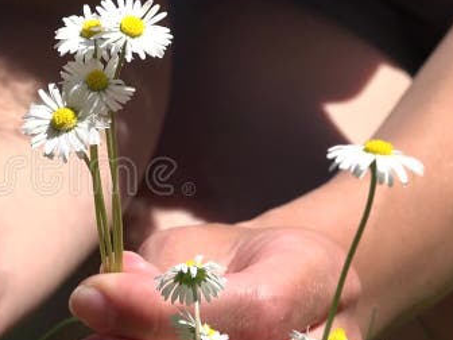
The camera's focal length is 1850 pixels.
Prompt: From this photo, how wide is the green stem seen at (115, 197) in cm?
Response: 0.2 cm.

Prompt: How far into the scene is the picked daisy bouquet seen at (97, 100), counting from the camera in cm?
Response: 52.3 cm.

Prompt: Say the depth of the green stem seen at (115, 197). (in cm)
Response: 55.0 cm.

